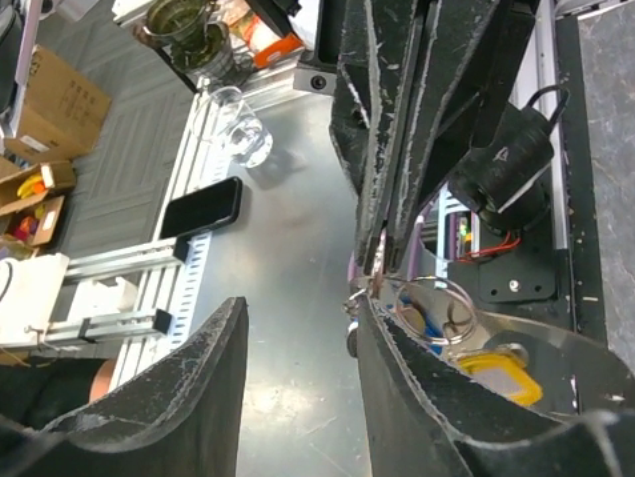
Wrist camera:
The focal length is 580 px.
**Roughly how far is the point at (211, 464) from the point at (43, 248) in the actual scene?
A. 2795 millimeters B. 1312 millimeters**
A

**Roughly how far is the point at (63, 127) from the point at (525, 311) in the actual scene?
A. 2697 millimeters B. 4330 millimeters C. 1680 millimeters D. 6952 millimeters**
A

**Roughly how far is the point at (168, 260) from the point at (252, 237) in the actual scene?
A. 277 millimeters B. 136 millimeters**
B

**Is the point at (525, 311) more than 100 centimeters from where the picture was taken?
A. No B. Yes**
A

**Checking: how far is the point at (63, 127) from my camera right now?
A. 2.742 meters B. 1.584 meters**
A

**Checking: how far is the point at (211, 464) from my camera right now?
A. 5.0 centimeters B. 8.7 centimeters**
B

